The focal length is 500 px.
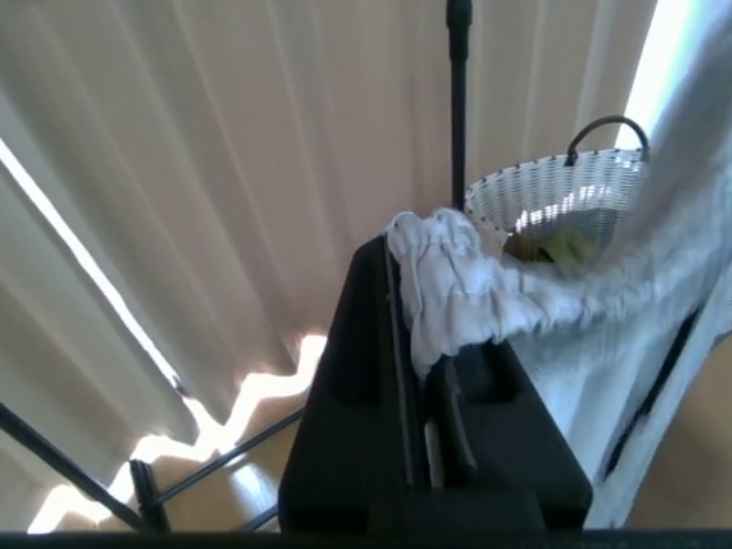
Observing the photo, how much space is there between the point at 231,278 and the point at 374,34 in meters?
0.515

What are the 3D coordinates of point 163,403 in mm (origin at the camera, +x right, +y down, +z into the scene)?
(-418, 268, 1039)

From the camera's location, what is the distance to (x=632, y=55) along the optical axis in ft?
4.208

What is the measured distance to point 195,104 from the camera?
0.759m

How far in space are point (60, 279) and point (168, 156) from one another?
0.843 ft

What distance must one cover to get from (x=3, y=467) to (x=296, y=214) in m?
0.746

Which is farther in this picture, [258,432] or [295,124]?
[258,432]

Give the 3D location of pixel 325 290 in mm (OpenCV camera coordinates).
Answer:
(-90, 35, 1143)

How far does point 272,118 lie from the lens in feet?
2.725

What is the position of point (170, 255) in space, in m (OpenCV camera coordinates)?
(-0.347, -0.035, 0.891)

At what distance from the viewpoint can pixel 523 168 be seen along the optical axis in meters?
0.975

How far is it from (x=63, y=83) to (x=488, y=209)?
2.437 ft

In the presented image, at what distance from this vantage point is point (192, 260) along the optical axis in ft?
3.006

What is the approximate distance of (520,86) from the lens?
1.121m

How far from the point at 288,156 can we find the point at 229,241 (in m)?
0.190

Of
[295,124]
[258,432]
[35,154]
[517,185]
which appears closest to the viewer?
[35,154]

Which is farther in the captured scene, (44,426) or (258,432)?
(258,432)

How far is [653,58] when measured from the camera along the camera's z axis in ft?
4.287

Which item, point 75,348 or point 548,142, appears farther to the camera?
point 548,142

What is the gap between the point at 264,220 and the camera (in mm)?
959

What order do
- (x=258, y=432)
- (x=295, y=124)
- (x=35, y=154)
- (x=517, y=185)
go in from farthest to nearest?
(x=258, y=432)
(x=517, y=185)
(x=295, y=124)
(x=35, y=154)

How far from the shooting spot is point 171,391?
1034 millimetres

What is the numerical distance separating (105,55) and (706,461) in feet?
4.080
